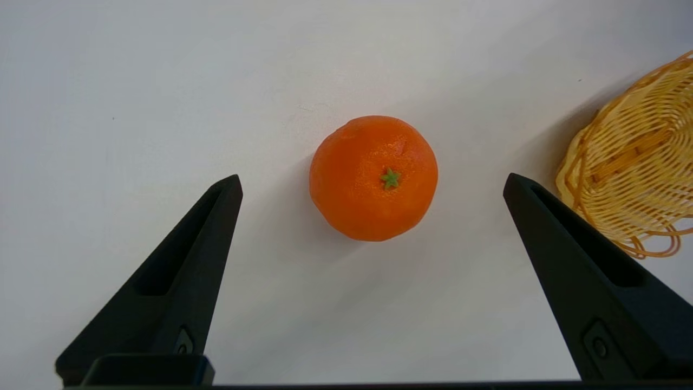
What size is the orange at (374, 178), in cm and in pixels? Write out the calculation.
True size ≈ 7.3 cm
Opposite edges: (322, 214), (427, 143)
Size in the image = sqrt((427 - 322)^2 + (214 - 143)^2) = 127 px
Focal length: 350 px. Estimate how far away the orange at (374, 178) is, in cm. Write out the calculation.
Depth = focal length * true size / size in the image = 350 * 7.3 / 127 = 20.1 cm
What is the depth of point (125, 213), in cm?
22.7
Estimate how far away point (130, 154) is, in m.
0.226
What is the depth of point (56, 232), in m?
0.220
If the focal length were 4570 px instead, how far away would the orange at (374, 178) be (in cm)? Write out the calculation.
Depth = focal length * true size / size in the image = 4570 * 7.3 / 127 = 262.7 cm
